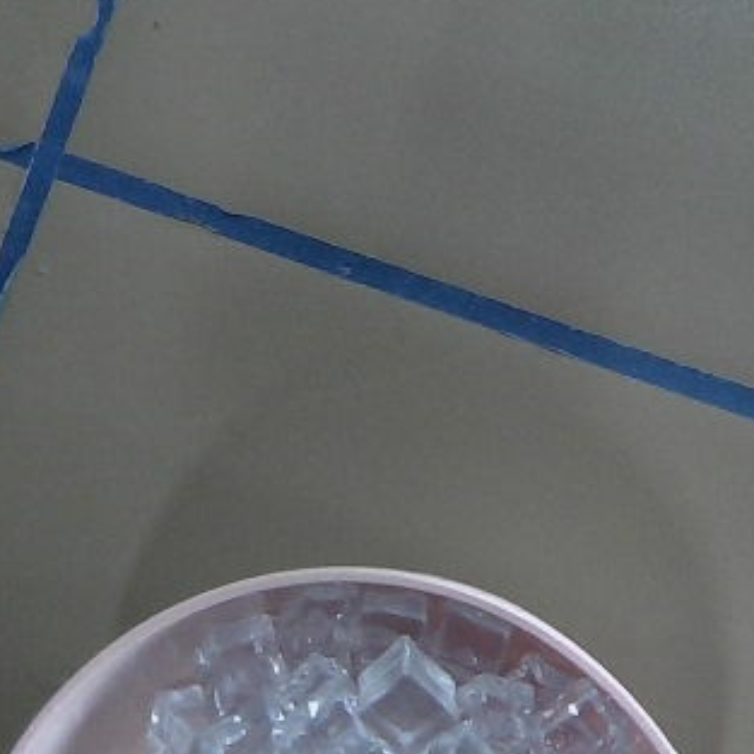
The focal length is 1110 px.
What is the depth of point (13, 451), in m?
0.389
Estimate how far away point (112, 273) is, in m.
0.390
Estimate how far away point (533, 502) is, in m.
0.379
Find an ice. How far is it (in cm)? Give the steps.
Position in the image: (405, 690)
Edges: (372, 663), (440, 731)
Size in pixels = √((440 − 372)² + (731 − 663)²) = 96 px
Actual size ≈ 2.7 cm
Distance = focal length × actual size / size in pixels = 1110 × 2.7 / 96 = 31.2 cm
